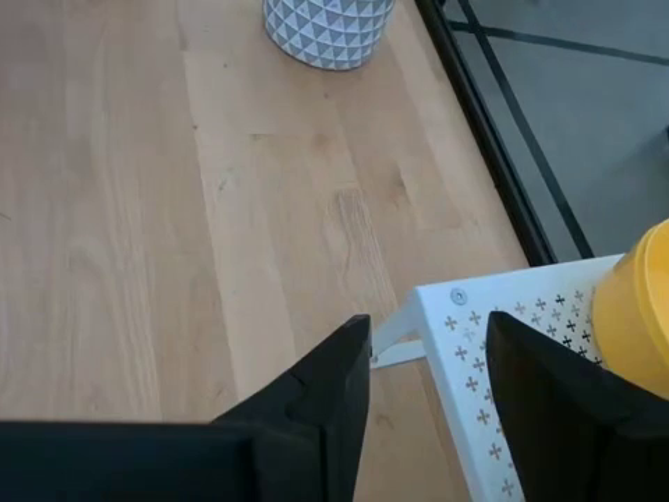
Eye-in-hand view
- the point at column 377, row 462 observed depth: 32.0 cm
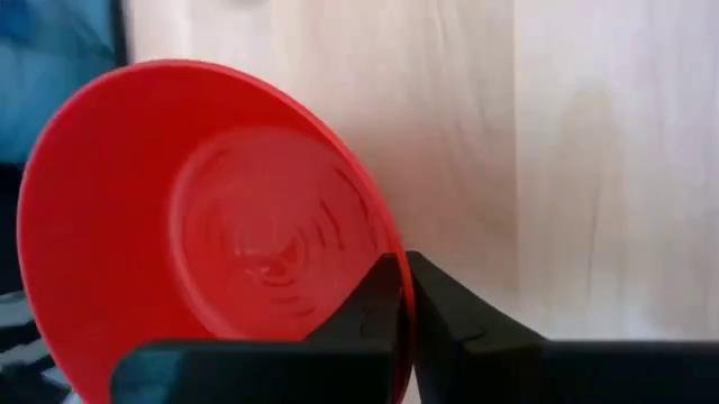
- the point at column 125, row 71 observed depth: 9.7 cm
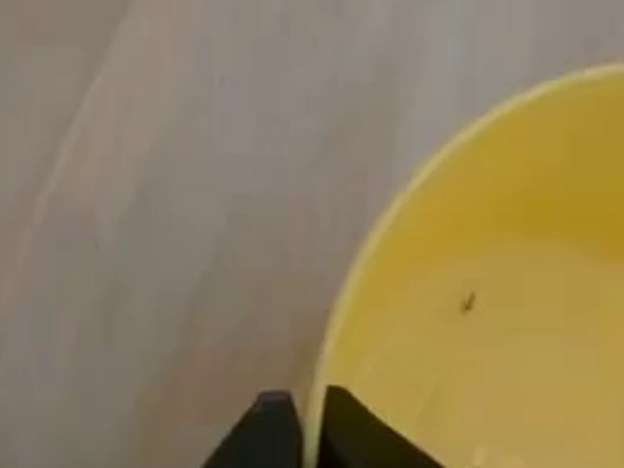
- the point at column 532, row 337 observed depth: 14.5 cm
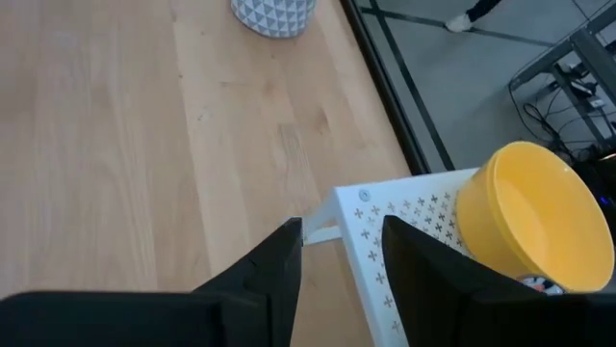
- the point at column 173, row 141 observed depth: 34.6 cm
